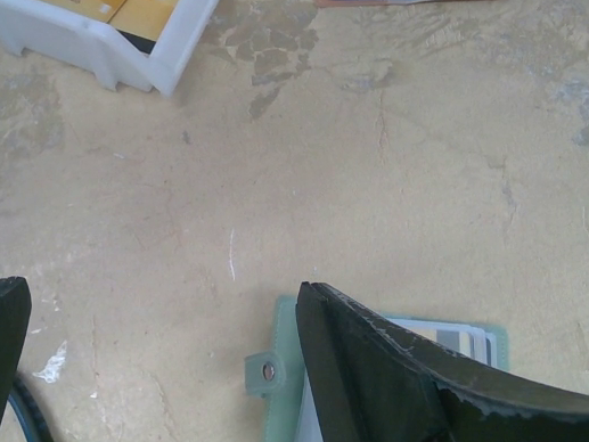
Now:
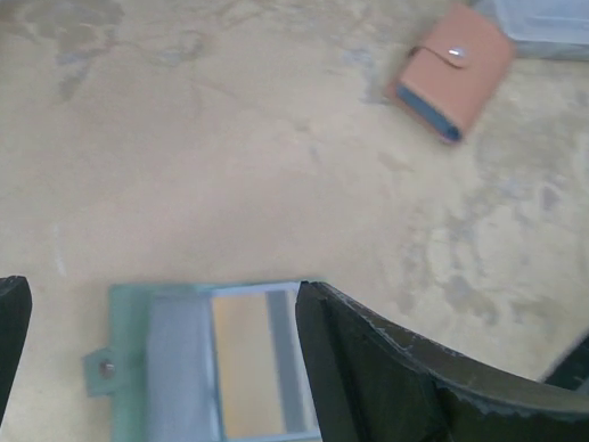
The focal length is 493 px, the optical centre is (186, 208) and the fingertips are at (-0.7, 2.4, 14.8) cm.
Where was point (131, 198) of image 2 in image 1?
[306, 216]
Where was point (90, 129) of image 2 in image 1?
[274, 147]
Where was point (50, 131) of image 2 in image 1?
[238, 145]
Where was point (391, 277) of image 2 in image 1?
out of view
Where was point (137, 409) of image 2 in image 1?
[290, 416]
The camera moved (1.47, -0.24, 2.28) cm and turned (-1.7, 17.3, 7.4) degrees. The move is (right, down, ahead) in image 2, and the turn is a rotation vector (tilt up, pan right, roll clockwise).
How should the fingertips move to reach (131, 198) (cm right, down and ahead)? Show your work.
Same point in image 1: (306, 216)
Lens distortion: small
Without the rotation = (306, 216) rotated by (1.7, -17.3, -7.4) degrees = (154, 196)
Shift in x = 154 - 131 = 23 px
Pixels from centre = 154 - 186 = -32 px
Depth = (focal length * move right - pixels from centre * move ahead) / shift = (493 * 1.47 - (-32) * 2.28) / 23 = (724.71 - (-72.96)) / 23 = 797.67 / 23 = 34.7 cm
Right of the camera = (x - centre x) * depth / focal length = (131 - 186) * 34.7 / 493 = -3.9 cm
Down from the camera = (y - centre y) * depth / focal length = (198 - 208) * 34.7 / 493 = -0.7 cm
Offset = (right, down, depth) - fingertips = (-3.9, -0.7, 34.7) - (-0.7, 2.4, 14.8) = (-3.2, -3.1, 19.9) cm
Between the fingers? no
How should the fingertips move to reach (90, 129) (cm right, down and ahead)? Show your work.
Same point in image 1: (274, 147)
Lens distortion: small
Without the rotation = (274, 147) rotated by (1.7, -17.3, -7.4) degrees = (115, 131)
Shift in x = 115 - 90 = 25 px
Pixels from centre = 115 - 186 = -71 px
Depth = (focal length * move right - pixels from centre * move ahead) / shift = (493 * 1.47 - (-71) * 2.28) / 25 = (724.71 - (-161.88)) / 25 = 886.59 / 25 = 35.5 cm
Right of the camera = (x - centre x) * depth / focal length = (90 - 186) * 35.5 / 493 = -6.9 cm
Down from the camera = (y - centre y) * depth / focal length = (129 - 208) * 35.5 / 493 = -5.7 cm
Offset = (right, down, depth) - fingertips = (-6.9, -5.7, 35.5) - (-0.7, 2.4, 14.8) = (-6.2, -8.1, 20.7) cm
Between the fingers? no
